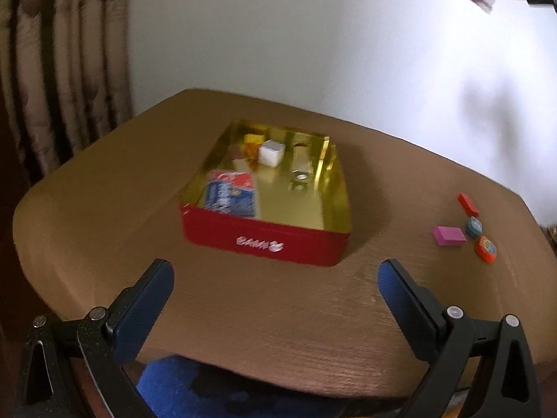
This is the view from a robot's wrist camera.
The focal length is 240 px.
Q: Tell me which way the pink block @ (x=449, y=235) should move sideways to be centred in the frame.
a. right
b. left
A: b
Q: Is the white cube @ (x=271, y=154) less than 0.06 m wide?
a. Yes
b. No
A: a
Q: The silvery bar doesn't move. Which way, right or left, does the red block @ (x=467, y=203) need to travel in the image to reach it?
a. left
b. right
A: a
Q: Is the red block @ (x=467, y=203) to the left or right of the red tin @ (x=266, y=242) in the image?
a. right
b. left
A: a
Q: Depth from the camera, the red tin @ (x=266, y=242) as reference: is the yellow block @ (x=253, y=139) farther or closer?
a. closer
b. farther
A: b
Q: Horizontal direction for moving the red block @ (x=467, y=203) to the white cube @ (x=271, y=154)? (left/right)
a. right
b. left
A: b
Q: If the robot picked up the silvery bar and set it down at the red tin @ (x=266, y=242), would the object move farther from the camera or closer to the camera?
a. closer
b. farther
A: a
